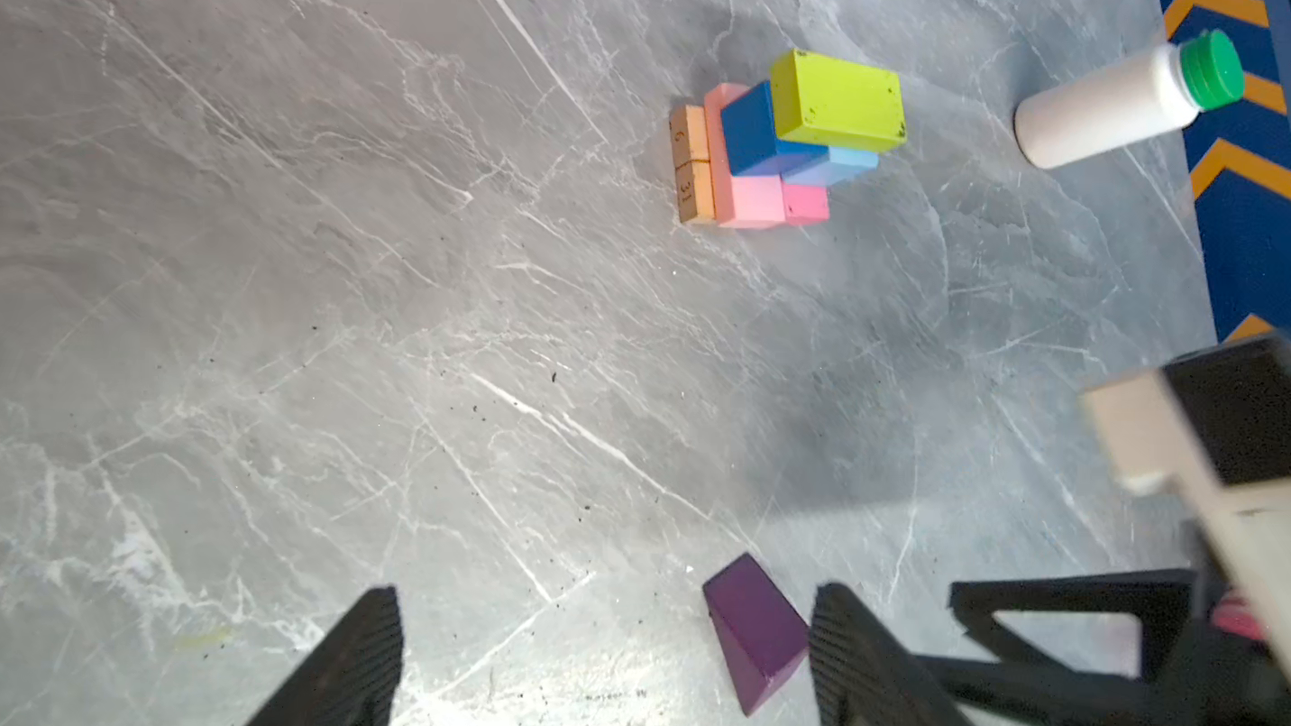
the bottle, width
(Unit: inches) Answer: 1.9 inches
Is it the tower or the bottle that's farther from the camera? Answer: The bottle
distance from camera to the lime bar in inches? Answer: 9.5 inches
